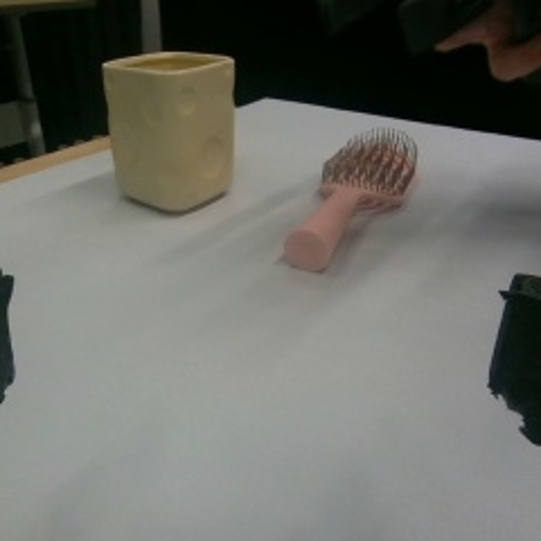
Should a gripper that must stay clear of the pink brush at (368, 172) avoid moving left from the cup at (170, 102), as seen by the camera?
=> no
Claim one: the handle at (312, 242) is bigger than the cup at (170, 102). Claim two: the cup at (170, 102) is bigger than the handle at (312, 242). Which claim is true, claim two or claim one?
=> claim two
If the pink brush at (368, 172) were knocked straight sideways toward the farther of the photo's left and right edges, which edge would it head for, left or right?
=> left
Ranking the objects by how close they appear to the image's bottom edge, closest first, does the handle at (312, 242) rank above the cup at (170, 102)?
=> yes
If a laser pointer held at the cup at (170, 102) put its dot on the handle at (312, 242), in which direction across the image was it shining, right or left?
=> right
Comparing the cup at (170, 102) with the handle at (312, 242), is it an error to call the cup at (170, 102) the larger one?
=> no
